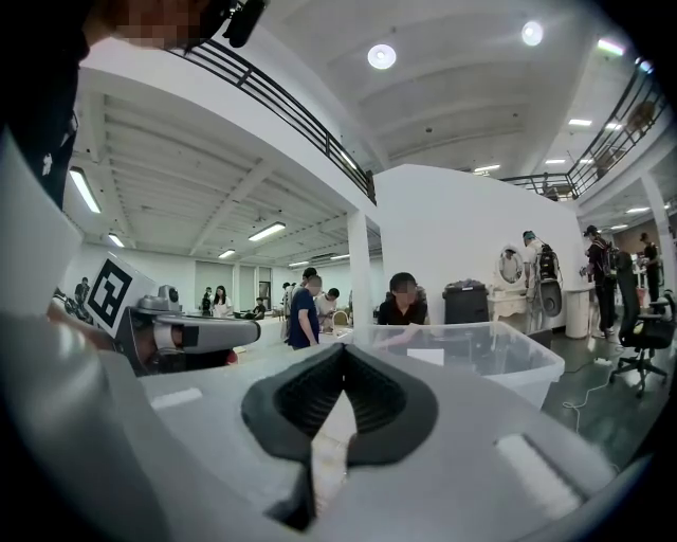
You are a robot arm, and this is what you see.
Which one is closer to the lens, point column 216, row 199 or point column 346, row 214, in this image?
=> point column 216, row 199
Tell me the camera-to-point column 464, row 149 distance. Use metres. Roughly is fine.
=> 4.2 m
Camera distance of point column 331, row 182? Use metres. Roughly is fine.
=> 1.9 m
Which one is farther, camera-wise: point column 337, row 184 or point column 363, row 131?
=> point column 363, row 131
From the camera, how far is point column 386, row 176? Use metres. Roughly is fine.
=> 3.3 m
